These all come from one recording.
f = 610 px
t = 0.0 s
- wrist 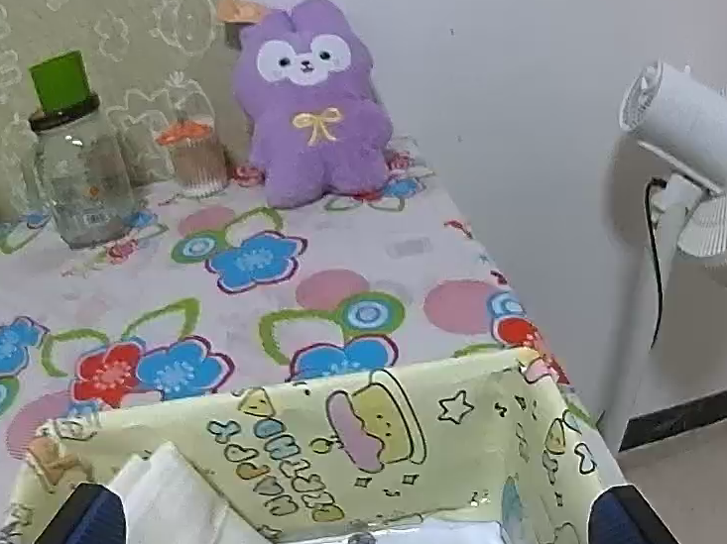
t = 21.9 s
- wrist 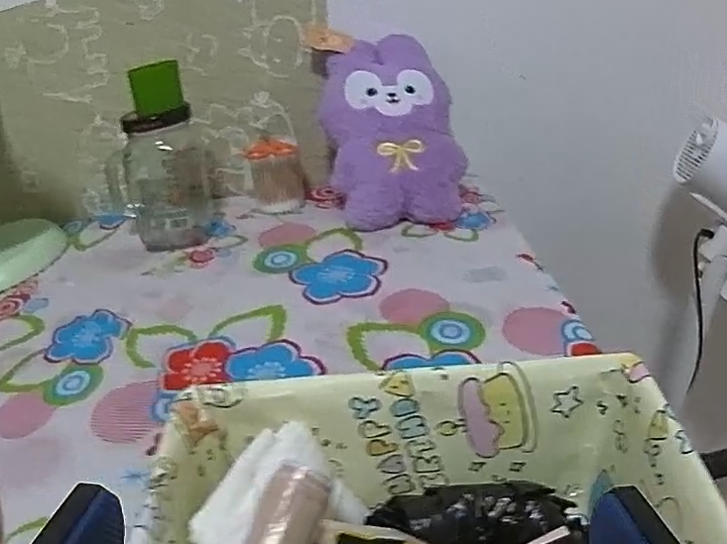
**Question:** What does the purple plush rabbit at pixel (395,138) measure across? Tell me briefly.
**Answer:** Measured across, the purple plush rabbit at pixel (395,138) comes to 0.122 meters.

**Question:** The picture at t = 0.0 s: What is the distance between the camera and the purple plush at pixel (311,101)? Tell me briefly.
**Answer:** The purple plush at pixel (311,101) sits 0.534 meters from the camera.

